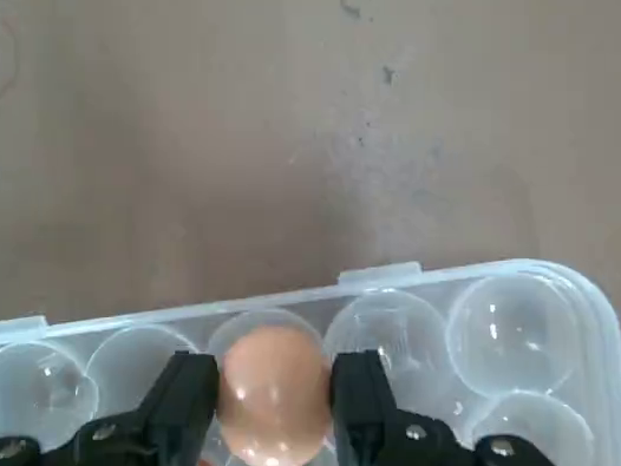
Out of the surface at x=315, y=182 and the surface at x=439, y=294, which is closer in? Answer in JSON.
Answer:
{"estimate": "surface at x=439, y=294"}
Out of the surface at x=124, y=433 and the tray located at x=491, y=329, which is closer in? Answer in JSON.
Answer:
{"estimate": "surface at x=124, y=433"}
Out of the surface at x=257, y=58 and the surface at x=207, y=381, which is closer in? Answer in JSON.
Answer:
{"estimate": "surface at x=207, y=381"}
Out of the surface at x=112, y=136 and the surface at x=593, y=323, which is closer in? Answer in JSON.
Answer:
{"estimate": "surface at x=593, y=323"}
